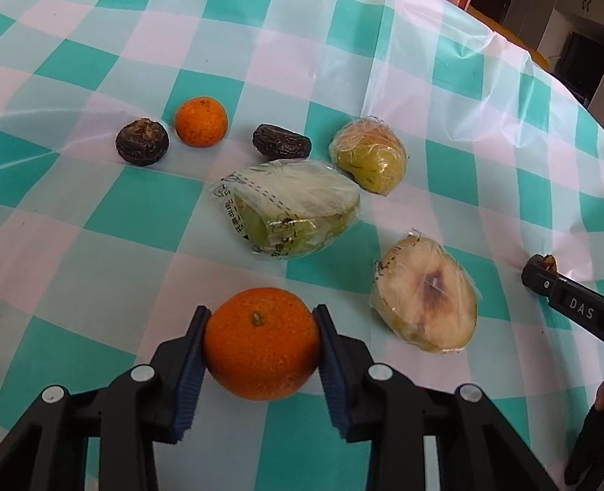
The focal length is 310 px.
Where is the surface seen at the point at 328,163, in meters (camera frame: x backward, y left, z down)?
(-0.236, -0.022, -0.064)

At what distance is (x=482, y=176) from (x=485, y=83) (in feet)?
0.329

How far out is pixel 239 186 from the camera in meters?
0.139

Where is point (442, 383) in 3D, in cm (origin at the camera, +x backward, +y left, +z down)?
(-14.4, -7.7, 7.3)

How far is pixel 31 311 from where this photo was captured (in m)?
0.102

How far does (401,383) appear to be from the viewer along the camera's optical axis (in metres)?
0.074

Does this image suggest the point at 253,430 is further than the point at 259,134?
No

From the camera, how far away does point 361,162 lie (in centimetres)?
21.8

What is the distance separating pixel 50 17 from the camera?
0.149 m

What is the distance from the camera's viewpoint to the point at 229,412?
4.32 inches

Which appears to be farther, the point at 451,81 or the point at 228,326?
the point at 451,81

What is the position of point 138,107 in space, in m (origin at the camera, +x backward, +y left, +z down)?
(-0.197, 0.122, -0.107)

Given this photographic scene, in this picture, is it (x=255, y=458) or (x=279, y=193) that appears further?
(x=279, y=193)

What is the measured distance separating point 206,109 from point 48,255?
0.457 feet

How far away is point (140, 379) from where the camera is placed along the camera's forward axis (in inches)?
2.66

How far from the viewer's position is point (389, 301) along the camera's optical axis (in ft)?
0.436

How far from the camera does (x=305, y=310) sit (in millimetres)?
106

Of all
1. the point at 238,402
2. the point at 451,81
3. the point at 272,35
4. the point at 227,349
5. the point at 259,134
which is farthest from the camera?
the point at 451,81

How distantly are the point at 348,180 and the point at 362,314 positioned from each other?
0.071 metres

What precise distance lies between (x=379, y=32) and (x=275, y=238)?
226 millimetres

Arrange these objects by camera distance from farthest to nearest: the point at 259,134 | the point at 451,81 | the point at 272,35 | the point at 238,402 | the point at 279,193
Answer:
1. the point at 451,81
2. the point at 272,35
3. the point at 259,134
4. the point at 279,193
5. the point at 238,402

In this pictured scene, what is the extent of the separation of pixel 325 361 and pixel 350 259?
0.092 meters

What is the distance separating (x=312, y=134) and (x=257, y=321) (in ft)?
0.616
